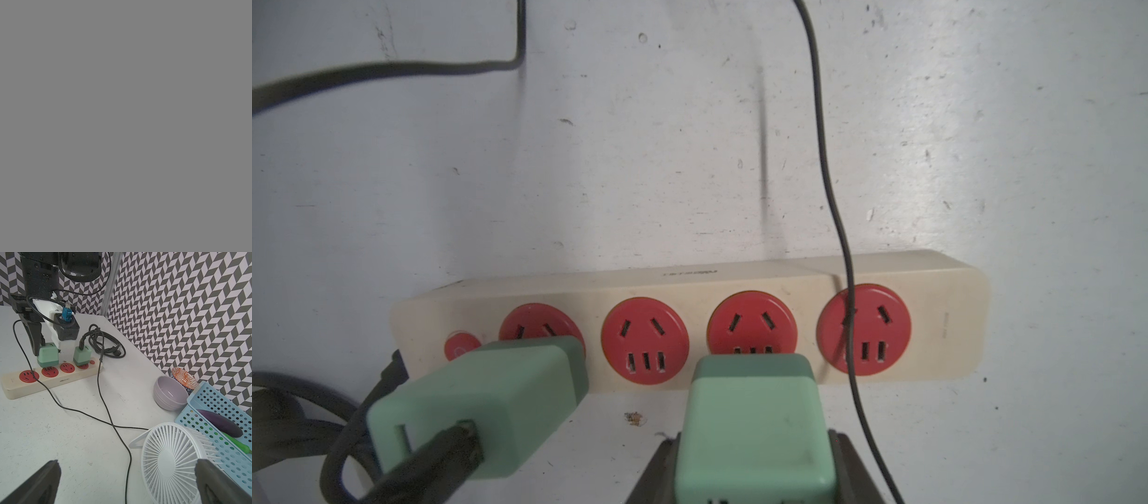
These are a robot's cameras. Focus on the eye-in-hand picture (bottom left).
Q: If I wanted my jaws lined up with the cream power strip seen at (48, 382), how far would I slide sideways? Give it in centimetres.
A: Looks like 17.1 centimetres left.
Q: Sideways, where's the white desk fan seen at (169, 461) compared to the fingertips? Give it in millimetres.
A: Around 80 millimetres right.
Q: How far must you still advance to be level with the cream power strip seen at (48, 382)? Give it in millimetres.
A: About 240 millimetres, forward only.
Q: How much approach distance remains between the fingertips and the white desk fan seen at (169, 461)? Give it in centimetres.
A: Still 8.6 centimetres.
